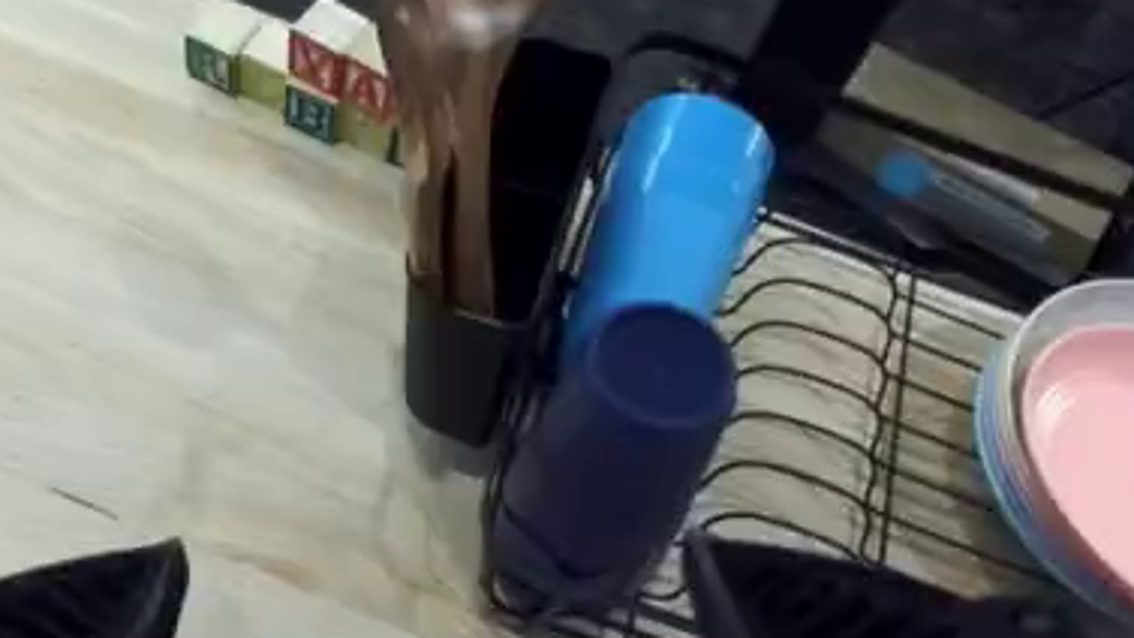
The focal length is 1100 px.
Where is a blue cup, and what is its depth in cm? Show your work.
Location: (690, 170)
Opposite edges: (597, 218), (735, 261)
Size in the image = sqrt((735 - 597)**2 + (261 - 218)**2) = 145 px
Actual size ~ 6.6 cm
Depth = focal length * actual size / size in the image = 1100 * 6.6 / 145 = 50.1 cm
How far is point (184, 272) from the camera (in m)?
0.540
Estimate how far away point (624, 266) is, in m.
0.480
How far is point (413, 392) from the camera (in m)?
0.470
